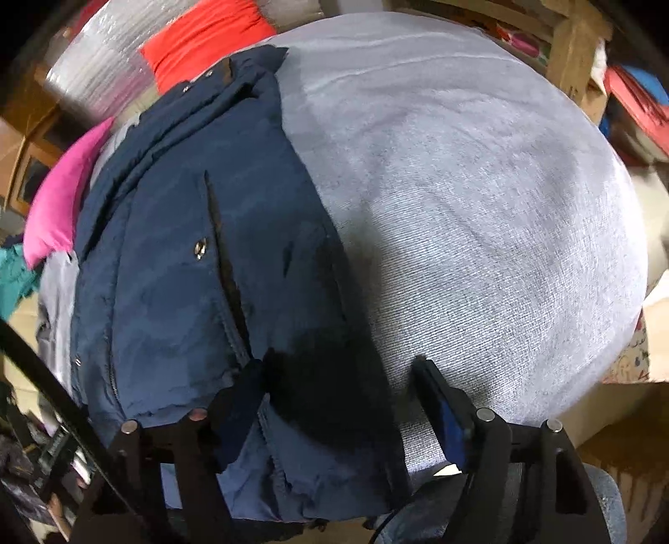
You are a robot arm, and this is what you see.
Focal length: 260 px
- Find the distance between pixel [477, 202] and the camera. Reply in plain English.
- The depth at pixel [477, 202] is 12.0 cm.
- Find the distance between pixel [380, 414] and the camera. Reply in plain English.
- The depth at pixel [380, 414] is 8.2 cm.
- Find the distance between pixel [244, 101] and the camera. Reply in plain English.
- The depth at pixel [244, 101] is 21.0 cm.
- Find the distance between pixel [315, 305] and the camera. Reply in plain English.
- The depth at pixel [315, 305] is 10.5 cm.
